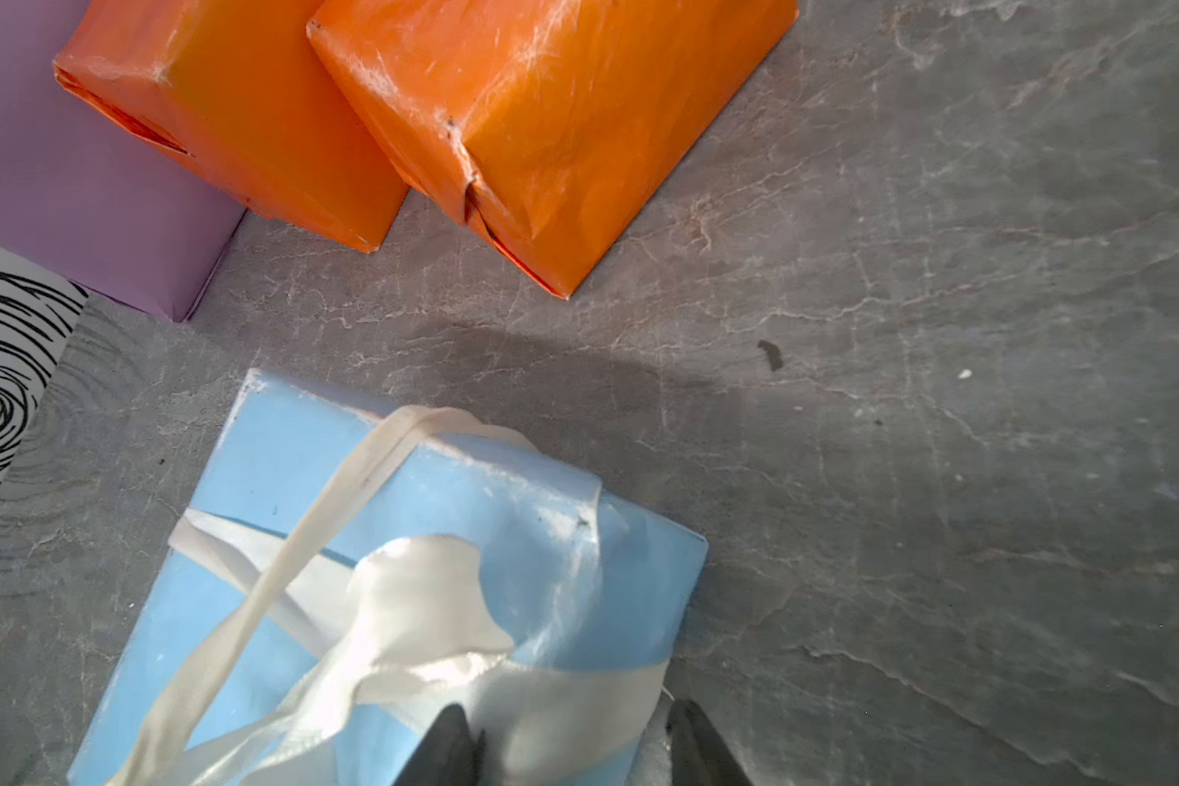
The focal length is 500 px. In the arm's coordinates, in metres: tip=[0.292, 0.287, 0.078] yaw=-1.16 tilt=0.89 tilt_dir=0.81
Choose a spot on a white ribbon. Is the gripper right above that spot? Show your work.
White ribbon: pixel (438, 661)
Going straight down, the gripper lands at: (572, 726)
Offset right in the picture ≈ -0.019 m
Offset up in the picture ≈ 0.011 m
Picture right, in the arm's axes = (cos(yaw), sin(yaw)) = (cos(-1.16), sin(-1.16)) = (0.399, -0.917)
Picture up, in the arm's axes = (-sin(yaw), cos(yaw)) = (0.917, 0.399)
Move = offset right × picture right + offset up × picture up = -0.019 × (0.399, -0.917) + 0.011 × (0.917, 0.399) = (0.003, 0.022) m
Target = tip + move = (0.292, 0.287) + (0.003, 0.022) = (0.295, 0.309) m
Length of the move = √(0.003² + 0.022²) = 0.022 m
Lined up (within 0.02 m)? 0.022 ≥ 0.02, so no
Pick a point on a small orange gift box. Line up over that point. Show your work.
Small orange gift box: pixel (204, 71)
Going straight down, the gripper lands at: (572, 726)
Offset right in the picture ≈ -0.142 m
Offset up in the picture ≈ 0.202 m
Picture right, in the arm's axes = (cos(yaw), sin(yaw)) = (cos(-1.16), sin(-1.16)) = (0.399, -0.917)
Picture up, in the arm's axes = (-sin(yaw), cos(yaw)) = (0.917, 0.399)
Move = offset right × picture right + offset up × picture up = -0.142 × (0.399, -0.917) + 0.202 × (0.917, 0.399) = (0.129, 0.211) m
Target = tip + move = (0.292, 0.287) + (0.129, 0.211) = (0.421, 0.498) m
Length of the move = √(0.129² + 0.211²) = 0.247 m
Lined up to begin with (within 0.02 m)? 0.247 ≥ 0.02, so no
